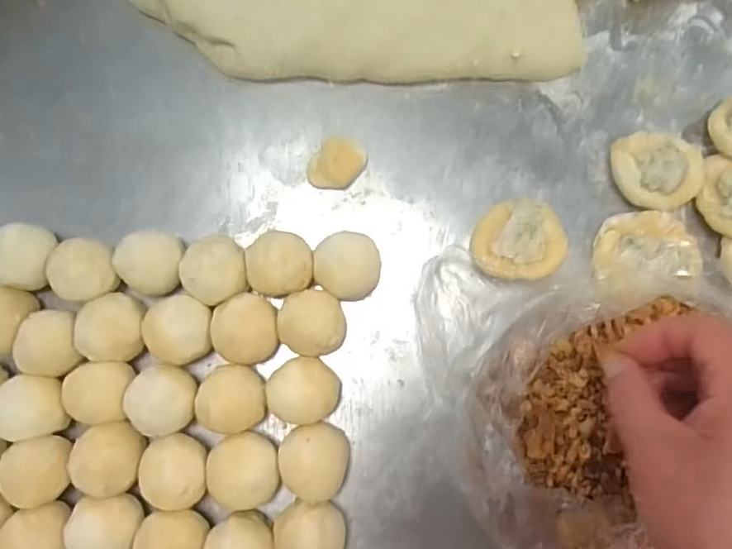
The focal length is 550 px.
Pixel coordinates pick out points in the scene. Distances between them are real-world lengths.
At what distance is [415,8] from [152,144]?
204 mm

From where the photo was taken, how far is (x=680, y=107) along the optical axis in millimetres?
390

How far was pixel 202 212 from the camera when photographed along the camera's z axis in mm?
389

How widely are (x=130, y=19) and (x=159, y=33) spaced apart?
2.5 centimetres

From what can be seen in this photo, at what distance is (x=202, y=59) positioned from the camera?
39.4 centimetres

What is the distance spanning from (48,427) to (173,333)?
0.101 meters

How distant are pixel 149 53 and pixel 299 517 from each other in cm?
33.1

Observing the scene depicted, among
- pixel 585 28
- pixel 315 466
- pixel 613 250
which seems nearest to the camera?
pixel 315 466

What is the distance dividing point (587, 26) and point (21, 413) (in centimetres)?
46.1

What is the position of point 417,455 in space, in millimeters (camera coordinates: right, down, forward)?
(34, 119, 362)

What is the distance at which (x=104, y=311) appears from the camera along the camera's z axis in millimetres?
344

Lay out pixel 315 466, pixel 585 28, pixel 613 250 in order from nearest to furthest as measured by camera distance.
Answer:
1. pixel 315 466
2. pixel 613 250
3. pixel 585 28

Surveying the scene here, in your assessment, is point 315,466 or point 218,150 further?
point 218,150

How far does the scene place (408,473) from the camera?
1.184 ft

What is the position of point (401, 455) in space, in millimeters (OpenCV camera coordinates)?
(24, 118, 362)

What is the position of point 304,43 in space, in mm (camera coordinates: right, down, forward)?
(-42, -156, 374)

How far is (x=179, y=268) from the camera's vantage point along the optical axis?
352mm

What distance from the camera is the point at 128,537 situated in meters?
0.331

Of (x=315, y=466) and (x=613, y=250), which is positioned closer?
(x=315, y=466)

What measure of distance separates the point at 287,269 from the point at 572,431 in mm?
196

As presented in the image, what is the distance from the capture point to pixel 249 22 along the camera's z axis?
14.46 inches

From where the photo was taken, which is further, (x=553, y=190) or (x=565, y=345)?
(x=553, y=190)

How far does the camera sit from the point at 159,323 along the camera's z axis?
33.8cm
